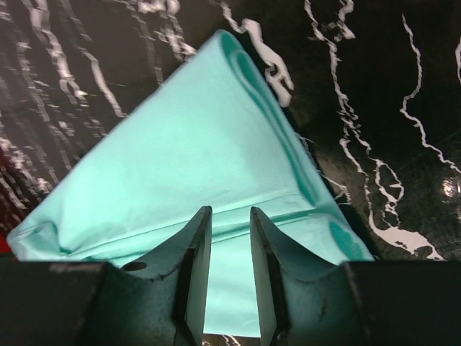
(1) How far ahead along the tool axis is the teal cloth at (212, 140) from the TCP in meters?
Solution: 0.065 m in the pointing direction.
(2) I need to center on the teal cloth at (212, 140). Shift left or right?
Solution: My answer: left.
